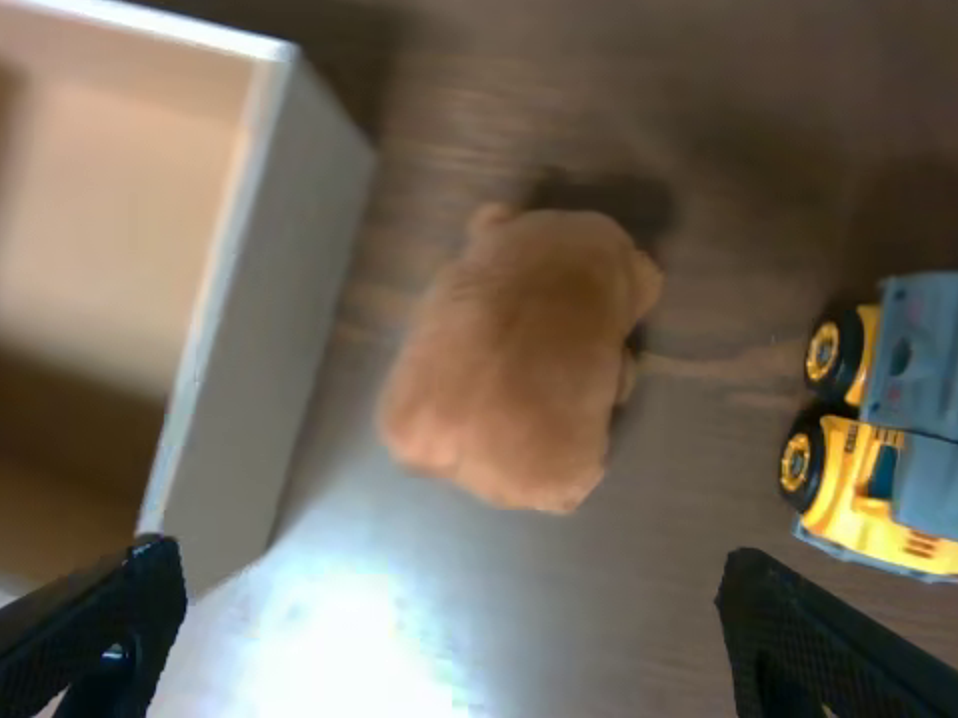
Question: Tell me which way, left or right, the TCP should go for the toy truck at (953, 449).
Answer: Right.

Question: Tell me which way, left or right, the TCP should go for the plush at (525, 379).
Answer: Right.

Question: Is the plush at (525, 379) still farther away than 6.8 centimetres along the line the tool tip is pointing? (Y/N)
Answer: Y.

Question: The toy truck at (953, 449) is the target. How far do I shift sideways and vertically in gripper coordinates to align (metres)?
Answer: 0.145 metres right and 0.030 metres down.

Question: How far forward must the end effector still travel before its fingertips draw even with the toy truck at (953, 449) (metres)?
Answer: 0.085 metres.

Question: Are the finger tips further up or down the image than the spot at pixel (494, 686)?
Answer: Up.

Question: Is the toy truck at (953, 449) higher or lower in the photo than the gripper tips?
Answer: Higher.

